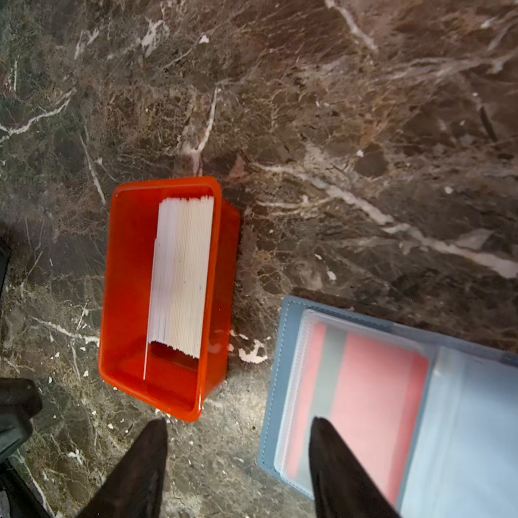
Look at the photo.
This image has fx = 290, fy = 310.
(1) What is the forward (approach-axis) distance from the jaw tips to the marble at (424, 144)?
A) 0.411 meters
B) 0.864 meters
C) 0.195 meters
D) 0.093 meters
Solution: D)
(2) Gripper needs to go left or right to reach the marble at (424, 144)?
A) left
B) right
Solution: B)
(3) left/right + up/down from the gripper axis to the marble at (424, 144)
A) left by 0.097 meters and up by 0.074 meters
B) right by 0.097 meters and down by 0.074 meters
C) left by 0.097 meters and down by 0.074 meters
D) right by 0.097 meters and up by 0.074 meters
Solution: D)
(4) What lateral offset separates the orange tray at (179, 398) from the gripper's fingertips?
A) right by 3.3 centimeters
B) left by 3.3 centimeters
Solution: B)
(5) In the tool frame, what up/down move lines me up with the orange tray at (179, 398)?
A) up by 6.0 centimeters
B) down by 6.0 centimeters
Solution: B)
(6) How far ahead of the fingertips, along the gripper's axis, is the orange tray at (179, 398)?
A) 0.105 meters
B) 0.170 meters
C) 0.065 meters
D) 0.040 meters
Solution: C)
